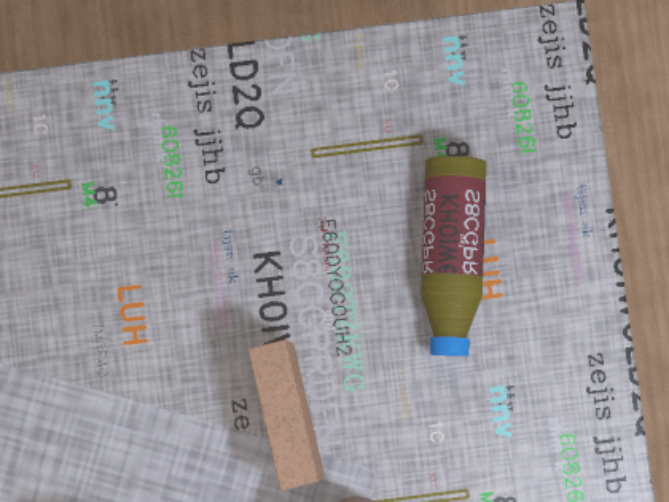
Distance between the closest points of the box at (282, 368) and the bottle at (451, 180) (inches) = 3.9
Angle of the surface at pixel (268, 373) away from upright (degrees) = 90
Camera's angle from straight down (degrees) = 8
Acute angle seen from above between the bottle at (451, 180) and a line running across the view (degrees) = 88
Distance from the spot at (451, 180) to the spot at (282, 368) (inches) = 7.4
